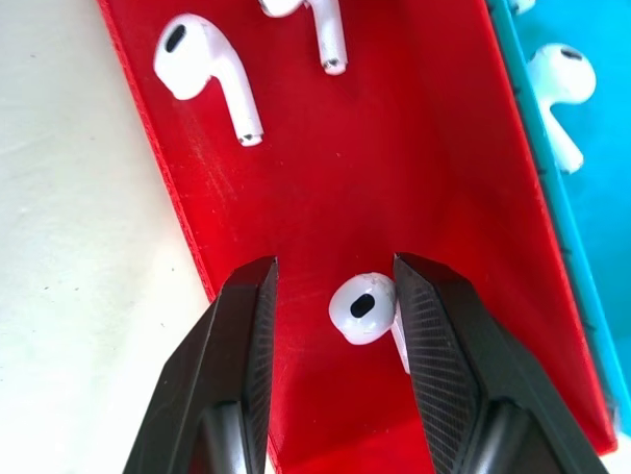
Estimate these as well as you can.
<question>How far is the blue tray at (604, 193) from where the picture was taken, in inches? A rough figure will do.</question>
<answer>The blue tray at (604, 193) sits about 5 in away.</answer>
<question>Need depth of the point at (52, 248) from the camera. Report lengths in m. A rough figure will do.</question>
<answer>The depth is 0.12 m.</answer>
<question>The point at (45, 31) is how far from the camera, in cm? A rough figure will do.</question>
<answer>It's roughly 11 cm from the lens.</answer>
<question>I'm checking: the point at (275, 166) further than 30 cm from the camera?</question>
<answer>no</answer>
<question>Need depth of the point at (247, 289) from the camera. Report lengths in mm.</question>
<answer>It's roughly 76 mm from the lens.</answer>
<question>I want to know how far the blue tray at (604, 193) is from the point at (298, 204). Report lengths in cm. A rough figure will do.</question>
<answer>9 cm or so.</answer>
